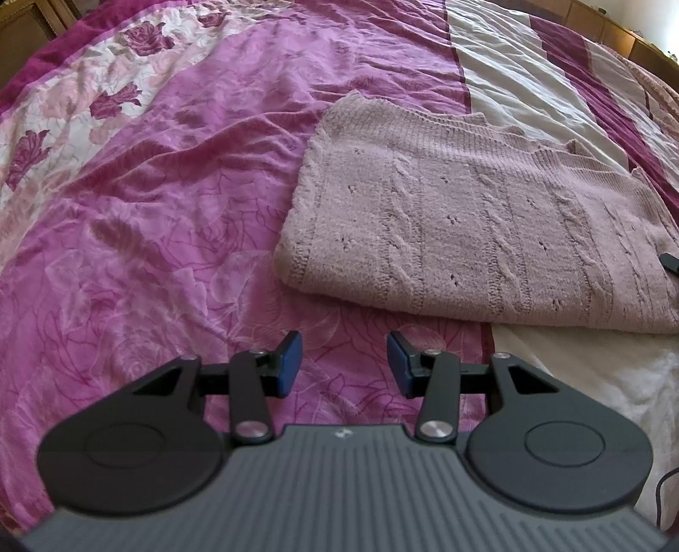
distance from the surface at <360, 370> to the surface at <458, 278>?
(A) 0.084 m
(B) 0.043 m
(A) 0.084 m
How far apart are the surface at <244, 419> and the surface at <178, 230> in real space, point to point?
(A) 0.192 m
(B) 0.047 m
(C) 0.095 m
(A) 0.192 m
What's the z-distance of the surface at <178, 230> from the camera?
(A) 0.103 m
(B) 0.214 m
(B) 0.214 m
Check whether the distance from the camera to the surface at <489, 277> exceeds 0.3 m.
(A) No
(B) Yes
(A) No
